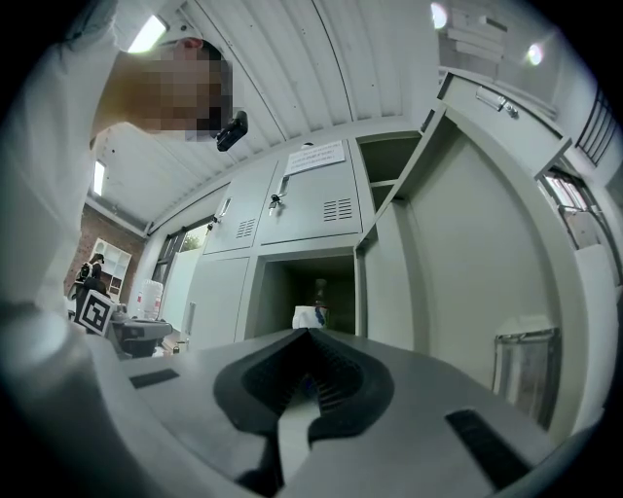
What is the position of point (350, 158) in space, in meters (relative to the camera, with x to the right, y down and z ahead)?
(0.125, -0.301, 0.415)

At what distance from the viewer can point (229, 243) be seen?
443 millimetres

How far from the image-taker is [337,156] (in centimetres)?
43.6

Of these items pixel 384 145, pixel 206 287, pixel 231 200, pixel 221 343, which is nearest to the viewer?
pixel 221 343

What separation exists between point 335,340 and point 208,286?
0.46 meters

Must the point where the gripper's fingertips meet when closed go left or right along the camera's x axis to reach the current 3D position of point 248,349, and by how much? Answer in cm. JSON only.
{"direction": "left", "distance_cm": 2.8}

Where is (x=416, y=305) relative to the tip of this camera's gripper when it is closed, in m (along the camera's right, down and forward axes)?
(0.097, -0.006, 0.001)

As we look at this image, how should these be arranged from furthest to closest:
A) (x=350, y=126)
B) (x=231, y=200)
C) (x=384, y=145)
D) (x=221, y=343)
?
1. (x=350, y=126)
2. (x=231, y=200)
3. (x=384, y=145)
4. (x=221, y=343)

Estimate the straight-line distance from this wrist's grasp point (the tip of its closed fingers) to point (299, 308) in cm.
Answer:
24.7

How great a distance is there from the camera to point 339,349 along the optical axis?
0.252 ft

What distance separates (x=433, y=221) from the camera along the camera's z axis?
4.08 inches

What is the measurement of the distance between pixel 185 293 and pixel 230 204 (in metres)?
1.96

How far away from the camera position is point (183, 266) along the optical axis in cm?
193.9

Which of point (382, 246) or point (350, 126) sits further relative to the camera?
point (350, 126)

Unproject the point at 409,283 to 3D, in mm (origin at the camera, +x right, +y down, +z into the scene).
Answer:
(89, 29, 119)

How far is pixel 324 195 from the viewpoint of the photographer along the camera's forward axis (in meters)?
0.38

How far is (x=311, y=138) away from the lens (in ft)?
4.21

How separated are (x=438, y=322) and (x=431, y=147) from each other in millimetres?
143

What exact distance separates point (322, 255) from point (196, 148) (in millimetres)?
2233

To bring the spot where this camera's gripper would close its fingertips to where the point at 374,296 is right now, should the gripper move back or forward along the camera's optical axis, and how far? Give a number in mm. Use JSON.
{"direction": "forward", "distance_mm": 105}

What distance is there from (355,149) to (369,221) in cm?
31.0

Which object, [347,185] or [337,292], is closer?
[347,185]

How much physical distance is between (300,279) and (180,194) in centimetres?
291.7

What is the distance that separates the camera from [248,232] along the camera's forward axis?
0.43 m

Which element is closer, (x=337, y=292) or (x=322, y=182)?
(x=322, y=182)

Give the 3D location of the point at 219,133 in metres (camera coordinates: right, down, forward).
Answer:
(-0.212, -0.272, 0.249)

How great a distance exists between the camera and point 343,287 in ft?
2.15
